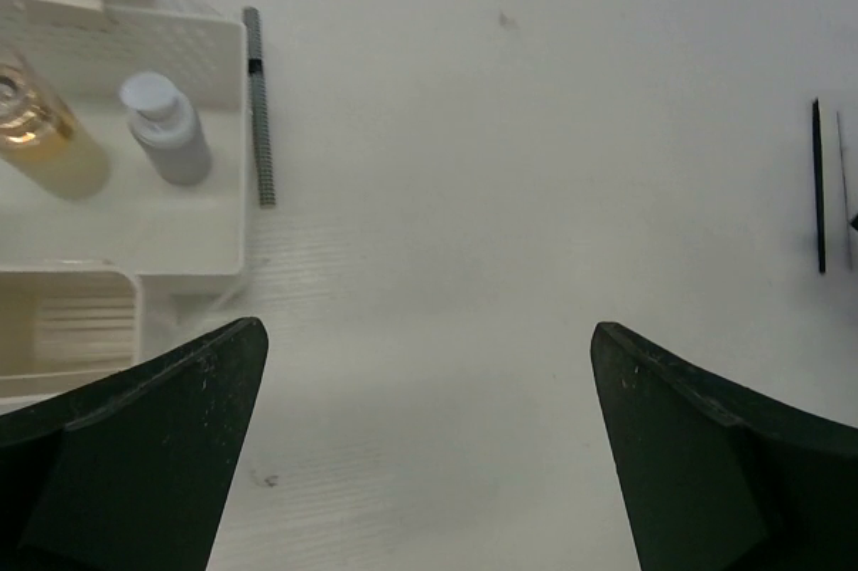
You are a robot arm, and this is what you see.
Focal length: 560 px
(1) From the camera's viewpoint, would 'go left of the grey bottle seen at (164,131)' be a good hint for finding the amber bottle seen at (31,131)?
Solution: yes
(2) In the picture, is moving to the amber bottle seen at (31,131) from the centre a move towards or away from the left edge?
Solution: towards
(3) Moving the white tray seen at (142,39) away from the photo's centre by pulling: which side is the puller on, right or left?
Solution: left
